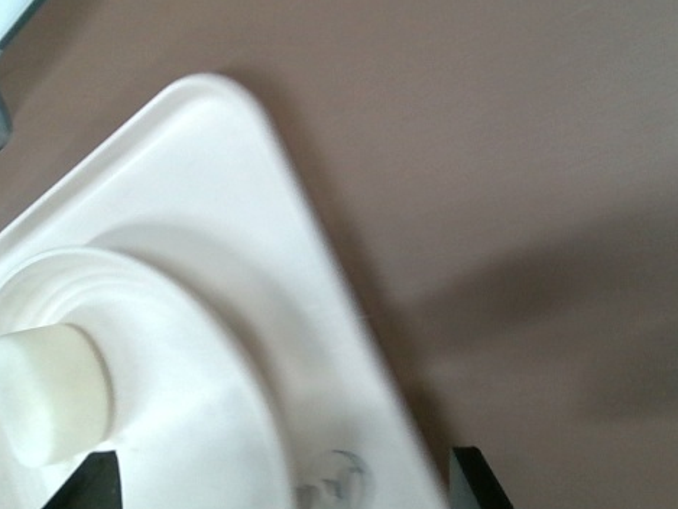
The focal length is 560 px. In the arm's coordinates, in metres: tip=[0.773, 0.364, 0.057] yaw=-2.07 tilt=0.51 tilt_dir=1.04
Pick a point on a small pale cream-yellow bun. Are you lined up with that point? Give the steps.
Small pale cream-yellow bun: pixel (45, 375)
Where the gripper would land: (361, 401)
Gap right in the picture ≈ -0.145 m
Gap up in the picture ≈ -0.002 m
Picture right, in the arm's axes = (cos(yaw), sin(yaw)) = (cos(-2.07), sin(-2.07)) = (-0.479, -0.878)
Picture up, in the arm's axes = (-sin(yaw), cos(yaw)) = (0.878, -0.479)
Move = gap right · picture right + gap up · picture up = -0.145 · (-0.479, -0.878) + (-0.002) · (0.878, -0.479) = (0.068, 0.128) m
Target = tip + move = (0.773, 0.364) + (0.068, 0.128) = (0.841, 0.492) m
Distance to move = √(0.068² + 0.128²) = 0.145 m
Lined up (within 0.02 m)? 0.145 ≥ 0.02, so no
